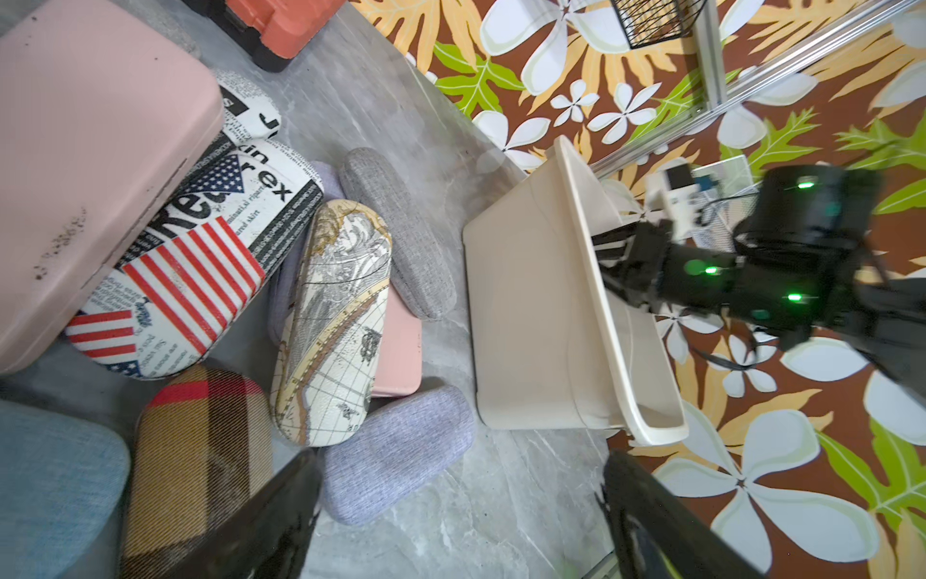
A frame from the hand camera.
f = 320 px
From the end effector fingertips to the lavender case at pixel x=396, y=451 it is seventeen centimetres.
